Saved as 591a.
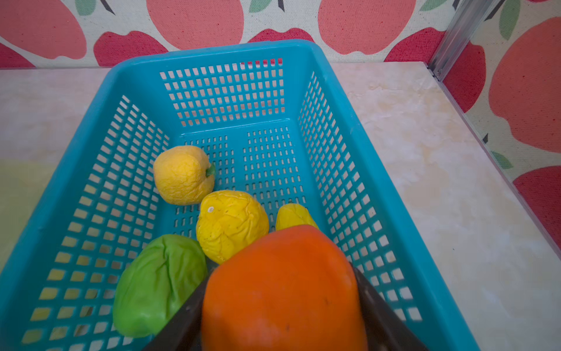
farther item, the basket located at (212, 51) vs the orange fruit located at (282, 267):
the basket
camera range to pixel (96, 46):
43.7 centimeters
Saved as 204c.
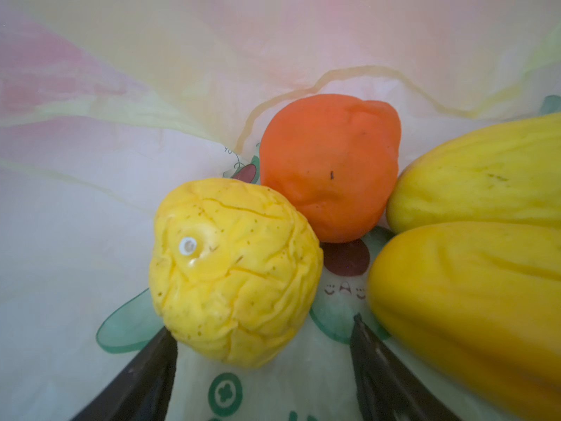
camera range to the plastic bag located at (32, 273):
17.1 centimeters
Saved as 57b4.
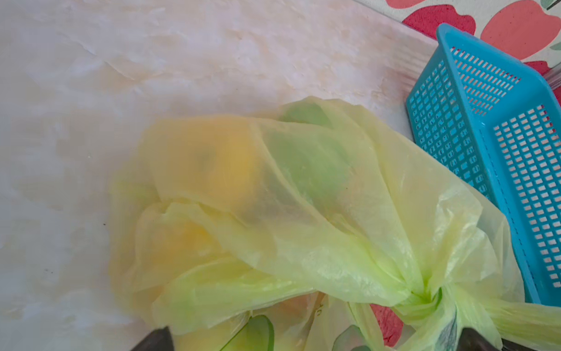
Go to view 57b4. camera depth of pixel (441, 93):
36.8 centimeters
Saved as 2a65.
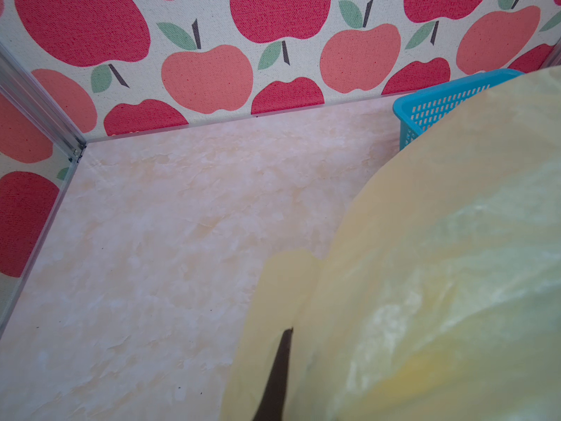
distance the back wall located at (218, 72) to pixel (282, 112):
15.6 centimeters
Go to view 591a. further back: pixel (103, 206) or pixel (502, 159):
pixel (502, 159)
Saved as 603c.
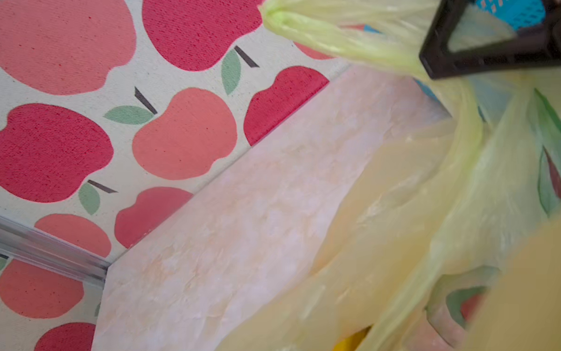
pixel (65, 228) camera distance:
66.2 centimeters
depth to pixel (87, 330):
63.7 centimeters
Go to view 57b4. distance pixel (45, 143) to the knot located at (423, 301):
27.5 centimeters
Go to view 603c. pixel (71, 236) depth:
67.4 centimeters
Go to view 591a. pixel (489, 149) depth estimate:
36.0 centimeters
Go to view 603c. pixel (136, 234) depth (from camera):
69.7 centimeters
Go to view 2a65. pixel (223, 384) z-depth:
28.2 centimeters
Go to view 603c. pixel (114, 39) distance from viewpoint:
51.0 centimeters
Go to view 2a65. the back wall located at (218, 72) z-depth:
50.7 centimeters
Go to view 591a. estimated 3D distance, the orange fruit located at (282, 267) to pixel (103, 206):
20.3 centimeters
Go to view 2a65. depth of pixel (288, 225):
38.9 centimeters
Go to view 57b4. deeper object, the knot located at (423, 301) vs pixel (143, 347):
the knot located at (423, 301)
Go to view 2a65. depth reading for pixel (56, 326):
33.7 centimeters
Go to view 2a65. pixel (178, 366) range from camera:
29.7 centimeters
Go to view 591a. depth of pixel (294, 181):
27.0 centimeters
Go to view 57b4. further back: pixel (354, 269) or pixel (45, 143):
pixel (45, 143)
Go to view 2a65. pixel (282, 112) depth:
56.4 centimeters
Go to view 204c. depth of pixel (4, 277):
17.3 centimeters
